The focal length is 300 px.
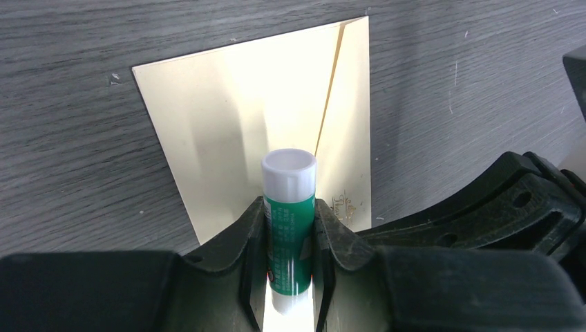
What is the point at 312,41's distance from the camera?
0.135 metres

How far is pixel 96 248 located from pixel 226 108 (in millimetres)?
75

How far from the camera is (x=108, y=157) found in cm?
10.6

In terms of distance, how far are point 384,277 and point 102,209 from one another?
0.363ft

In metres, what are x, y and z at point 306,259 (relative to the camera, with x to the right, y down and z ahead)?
(0.005, 0.036, 0.118)

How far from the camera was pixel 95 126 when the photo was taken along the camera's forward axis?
0.101m

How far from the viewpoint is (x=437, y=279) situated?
3.2 cm

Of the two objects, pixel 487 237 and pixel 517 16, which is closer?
pixel 487 237

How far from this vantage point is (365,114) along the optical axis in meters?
0.170

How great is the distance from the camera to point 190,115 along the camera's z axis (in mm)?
117

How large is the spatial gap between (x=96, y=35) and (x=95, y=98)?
20 millimetres

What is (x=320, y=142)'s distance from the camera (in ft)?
0.523

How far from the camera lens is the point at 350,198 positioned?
189 millimetres

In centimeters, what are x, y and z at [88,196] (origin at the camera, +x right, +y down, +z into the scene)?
(-7.4, 1.0, 10.7)

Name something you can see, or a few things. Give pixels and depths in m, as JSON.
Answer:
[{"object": "green glue stick", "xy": [288, 228], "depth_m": 0.108}, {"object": "envelope", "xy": [235, 117], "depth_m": 0.128}]

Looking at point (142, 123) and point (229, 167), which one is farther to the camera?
point (229, 167)

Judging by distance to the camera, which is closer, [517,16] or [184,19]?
[184,19]

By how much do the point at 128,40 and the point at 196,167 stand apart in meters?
0.052
